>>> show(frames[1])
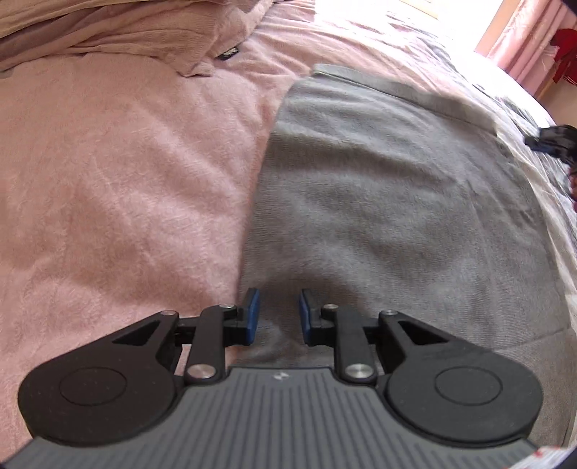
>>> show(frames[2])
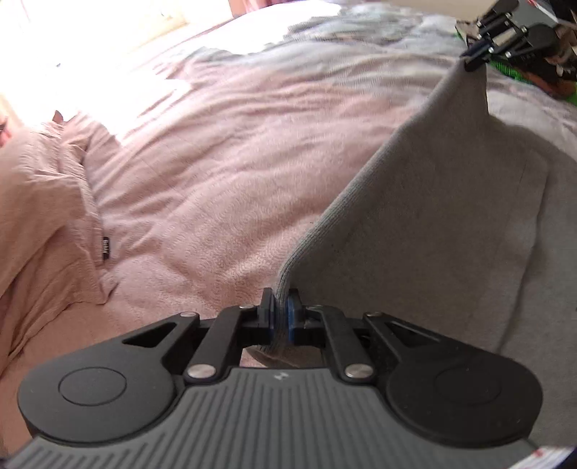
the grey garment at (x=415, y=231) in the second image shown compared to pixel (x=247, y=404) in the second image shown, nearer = Pixel (x=247, y=404) in the second image shown.
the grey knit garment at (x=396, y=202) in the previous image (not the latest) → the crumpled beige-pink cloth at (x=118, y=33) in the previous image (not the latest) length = 43.4 centimeters.
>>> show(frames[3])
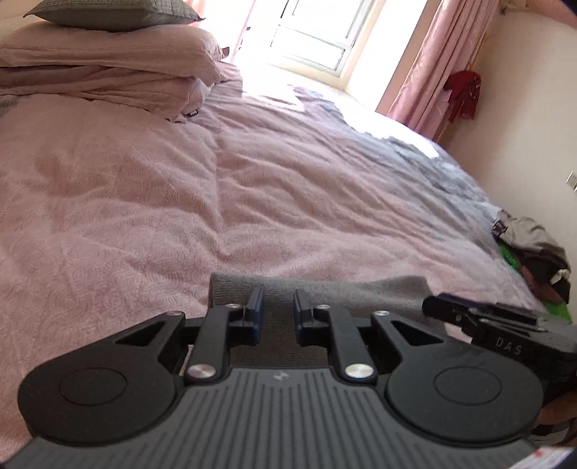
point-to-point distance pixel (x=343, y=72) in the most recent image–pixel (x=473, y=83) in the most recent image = 132.9 centimeters.
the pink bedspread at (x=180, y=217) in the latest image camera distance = 28.8 centimeters.
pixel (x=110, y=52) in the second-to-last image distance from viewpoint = 153.3 centimeters.
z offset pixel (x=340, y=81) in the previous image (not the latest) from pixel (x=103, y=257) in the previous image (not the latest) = 11.9 centimeters.
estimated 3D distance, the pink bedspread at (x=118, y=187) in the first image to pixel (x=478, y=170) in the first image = 41.4 centimeters.
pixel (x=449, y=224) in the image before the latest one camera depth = 19.7 centimeters.
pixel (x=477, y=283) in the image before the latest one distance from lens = 17.7 centimeters.
